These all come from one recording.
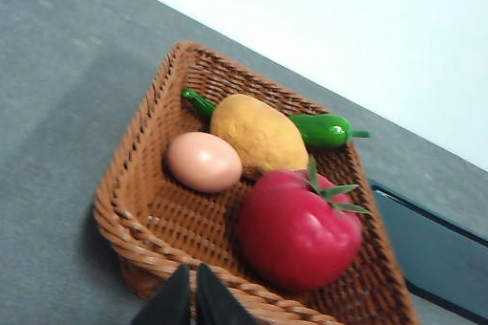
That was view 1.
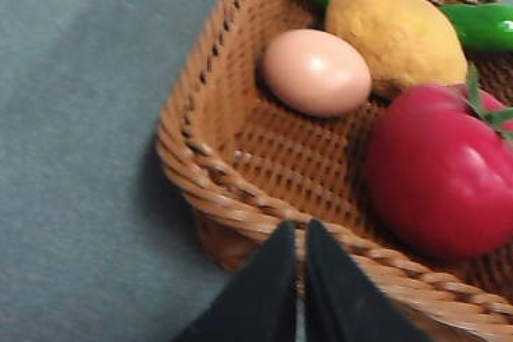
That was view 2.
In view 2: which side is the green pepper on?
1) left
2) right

2

